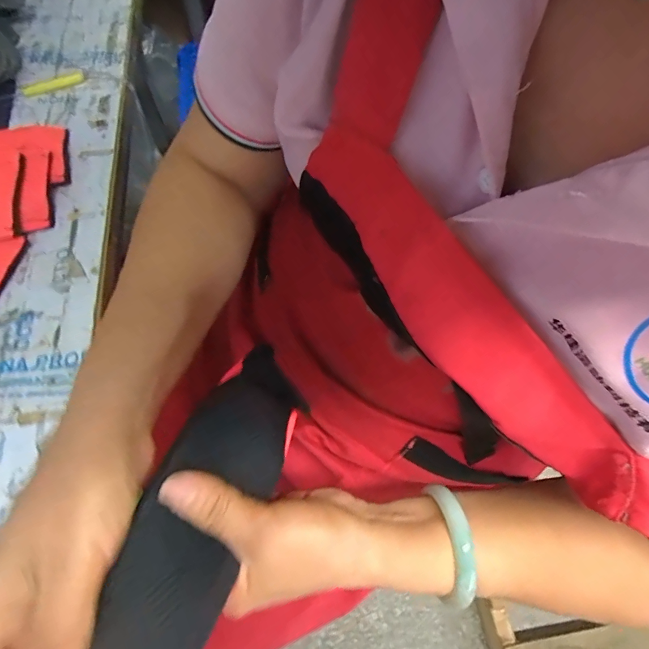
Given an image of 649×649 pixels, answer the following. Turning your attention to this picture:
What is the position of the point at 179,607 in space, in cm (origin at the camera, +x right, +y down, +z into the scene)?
(-7.3, 14.1, 19.3)

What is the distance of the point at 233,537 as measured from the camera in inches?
7.82

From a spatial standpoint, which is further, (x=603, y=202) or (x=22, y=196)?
(x=22, y=196)

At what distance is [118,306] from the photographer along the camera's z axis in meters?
0.243

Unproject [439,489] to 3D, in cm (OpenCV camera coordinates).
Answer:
(7.9, 11.3, 26.6)

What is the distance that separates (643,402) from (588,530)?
136mm

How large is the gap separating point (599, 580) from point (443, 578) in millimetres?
97

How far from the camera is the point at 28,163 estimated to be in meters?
0.406

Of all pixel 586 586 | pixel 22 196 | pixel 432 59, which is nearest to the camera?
pixel 432 59

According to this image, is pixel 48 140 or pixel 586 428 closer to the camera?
pixel 586 428

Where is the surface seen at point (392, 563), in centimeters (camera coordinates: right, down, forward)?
(3.8, 13.4, 21.7)

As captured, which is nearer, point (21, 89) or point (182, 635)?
point (182, 635)

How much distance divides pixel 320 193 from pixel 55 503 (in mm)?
210

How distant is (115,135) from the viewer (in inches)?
18.64

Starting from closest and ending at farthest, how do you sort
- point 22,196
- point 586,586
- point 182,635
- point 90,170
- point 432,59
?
1. point 432,59
2. point 182,635
3. point 586,586
4. point 22,196
5. point 90,170

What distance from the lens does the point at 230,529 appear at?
20.0 centimetres

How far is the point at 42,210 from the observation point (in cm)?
41.2

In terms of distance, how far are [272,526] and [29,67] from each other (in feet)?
2.094

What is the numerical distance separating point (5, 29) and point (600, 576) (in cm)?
86.6

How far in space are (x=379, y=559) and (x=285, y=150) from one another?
262mm

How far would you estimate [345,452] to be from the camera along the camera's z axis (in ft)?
1.162

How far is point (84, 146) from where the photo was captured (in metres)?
0.457

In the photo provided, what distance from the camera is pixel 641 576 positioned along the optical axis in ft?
0.754
